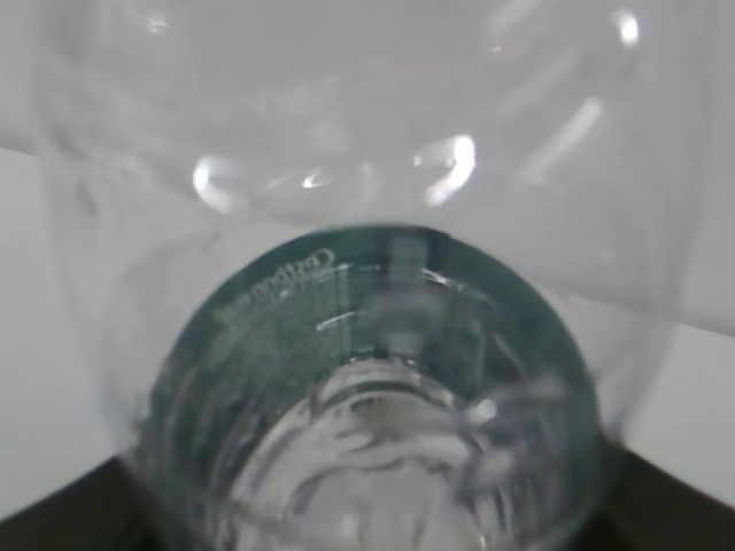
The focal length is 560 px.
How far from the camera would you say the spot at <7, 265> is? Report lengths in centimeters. 41.2
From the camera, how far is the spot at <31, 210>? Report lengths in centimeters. 45.6
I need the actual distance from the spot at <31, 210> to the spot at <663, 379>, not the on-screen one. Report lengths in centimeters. 50.6
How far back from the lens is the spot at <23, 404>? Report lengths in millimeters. 337
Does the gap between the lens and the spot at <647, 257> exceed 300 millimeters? yes
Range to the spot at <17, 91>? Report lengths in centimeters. 47.1
